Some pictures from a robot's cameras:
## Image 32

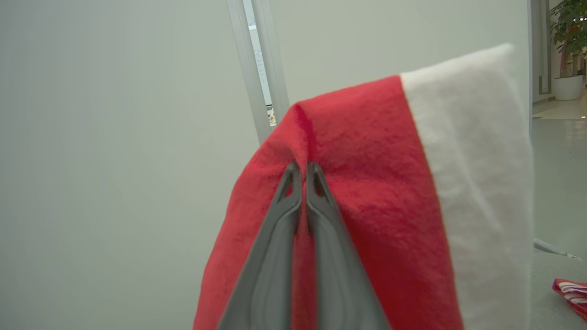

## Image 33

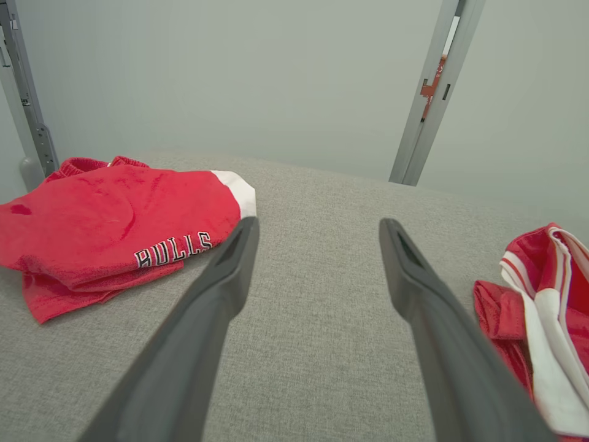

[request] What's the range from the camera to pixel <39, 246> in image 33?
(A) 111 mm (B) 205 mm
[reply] B
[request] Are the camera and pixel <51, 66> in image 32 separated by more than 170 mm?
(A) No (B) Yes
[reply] B
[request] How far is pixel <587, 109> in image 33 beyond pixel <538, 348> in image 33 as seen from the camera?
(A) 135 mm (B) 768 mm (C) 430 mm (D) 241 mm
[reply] C
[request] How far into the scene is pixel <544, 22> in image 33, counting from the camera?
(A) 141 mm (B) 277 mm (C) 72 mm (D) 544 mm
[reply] D
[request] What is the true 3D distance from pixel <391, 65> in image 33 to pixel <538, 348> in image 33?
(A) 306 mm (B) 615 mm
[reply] B
